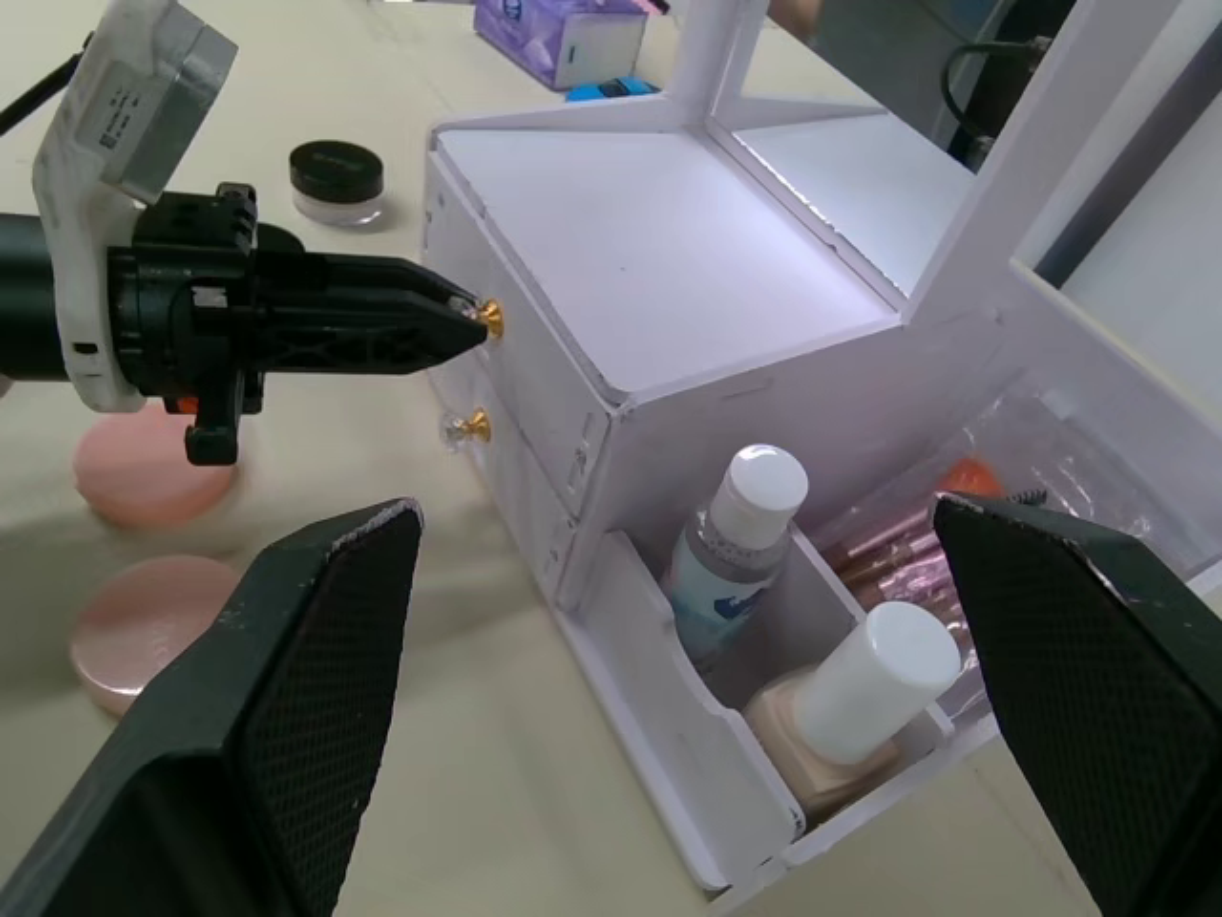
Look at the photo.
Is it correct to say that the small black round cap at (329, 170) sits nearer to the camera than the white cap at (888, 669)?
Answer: no
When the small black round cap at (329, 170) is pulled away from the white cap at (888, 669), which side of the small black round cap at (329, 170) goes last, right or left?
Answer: right
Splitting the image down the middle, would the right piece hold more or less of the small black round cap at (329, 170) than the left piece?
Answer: less
